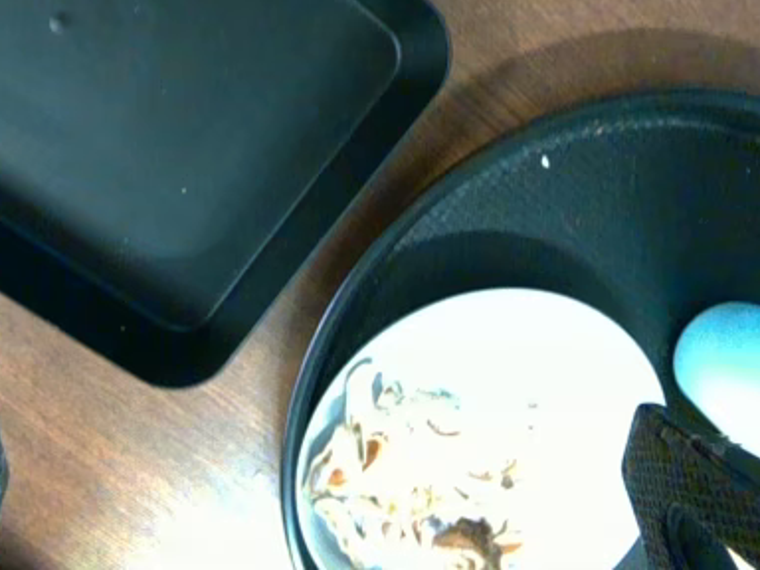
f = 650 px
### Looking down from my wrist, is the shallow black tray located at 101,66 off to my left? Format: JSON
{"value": true}

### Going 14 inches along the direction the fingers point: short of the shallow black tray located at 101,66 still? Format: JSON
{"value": false}

